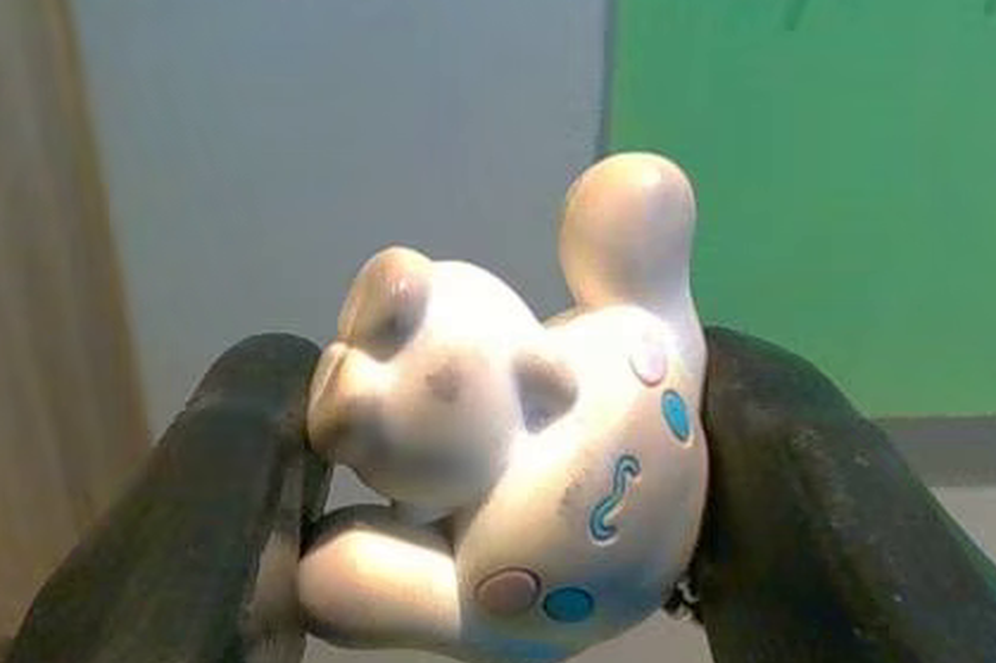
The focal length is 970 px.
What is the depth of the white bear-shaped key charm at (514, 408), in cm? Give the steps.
True size ≈ 3.3 cm
Endpoints: (310, 397), (699, 419)
Size in the image = √((699 − 310)² + (419 − 397)²) = 390 px
Distance = focal length × true size / size in the image = 970 × 3.3 / 390 = 8.2 cm
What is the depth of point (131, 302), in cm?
56.7
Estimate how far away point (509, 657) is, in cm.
8.4
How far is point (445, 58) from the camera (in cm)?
49.9
